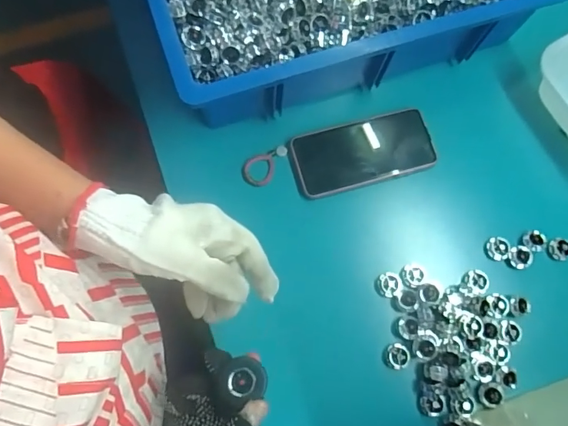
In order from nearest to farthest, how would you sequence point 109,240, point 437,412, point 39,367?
1. point 39,367
2. point 109,240
3. point 437,412

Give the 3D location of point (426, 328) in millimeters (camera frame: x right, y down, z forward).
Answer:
(157, 127, 501)

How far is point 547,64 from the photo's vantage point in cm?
56.3

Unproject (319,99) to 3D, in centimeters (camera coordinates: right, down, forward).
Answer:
(4.6, -14.6, 58.6)

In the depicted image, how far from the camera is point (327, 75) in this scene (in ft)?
1.89

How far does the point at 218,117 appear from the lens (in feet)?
1.82

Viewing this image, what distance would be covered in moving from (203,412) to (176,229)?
15.3cm

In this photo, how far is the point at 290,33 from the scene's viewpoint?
1.651 ft

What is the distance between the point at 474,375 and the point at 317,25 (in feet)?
1.40

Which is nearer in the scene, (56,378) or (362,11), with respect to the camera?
(56,378)

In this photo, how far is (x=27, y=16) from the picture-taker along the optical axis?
5.632ft

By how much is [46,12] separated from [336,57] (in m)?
1.68

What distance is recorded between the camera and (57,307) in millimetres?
298

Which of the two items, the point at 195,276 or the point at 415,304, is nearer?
the point at 195,276

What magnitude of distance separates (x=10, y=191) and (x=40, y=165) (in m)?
0.03

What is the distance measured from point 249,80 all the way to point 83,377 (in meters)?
0.30

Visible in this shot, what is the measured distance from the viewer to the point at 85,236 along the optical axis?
0.34 metres

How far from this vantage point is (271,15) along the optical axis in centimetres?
49.4

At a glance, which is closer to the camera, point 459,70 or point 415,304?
point 415,304

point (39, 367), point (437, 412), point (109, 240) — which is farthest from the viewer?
point (437, 412)

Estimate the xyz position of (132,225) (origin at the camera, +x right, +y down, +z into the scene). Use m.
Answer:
(-0.108, 0.009, 0.333)

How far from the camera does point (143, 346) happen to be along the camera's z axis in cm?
37.8

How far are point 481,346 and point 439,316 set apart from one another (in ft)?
0.19
